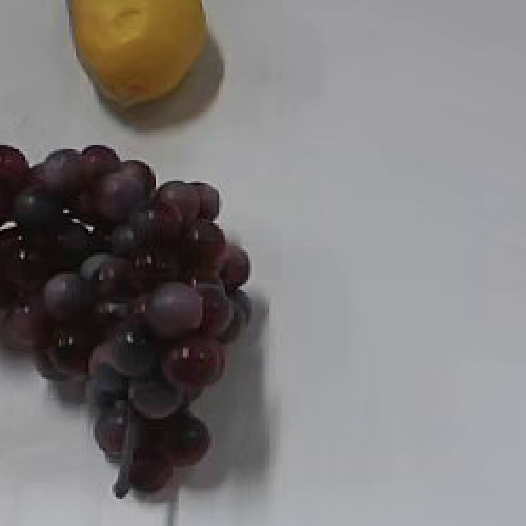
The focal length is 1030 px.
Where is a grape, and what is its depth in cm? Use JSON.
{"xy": [177, 306], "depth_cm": 32.1}
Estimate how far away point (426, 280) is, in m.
0.421
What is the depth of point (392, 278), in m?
0.422
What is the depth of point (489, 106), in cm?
48.1
